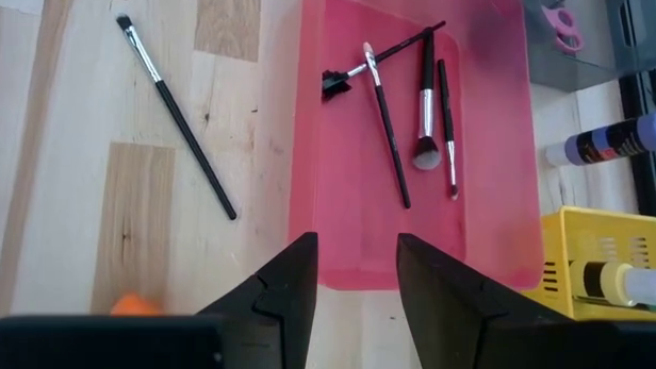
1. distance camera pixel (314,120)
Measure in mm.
228
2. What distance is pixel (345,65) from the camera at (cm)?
29.4
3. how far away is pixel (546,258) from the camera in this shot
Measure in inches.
11.8
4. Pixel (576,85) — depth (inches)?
15.8
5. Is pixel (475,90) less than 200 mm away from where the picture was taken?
no
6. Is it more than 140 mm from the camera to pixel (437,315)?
no
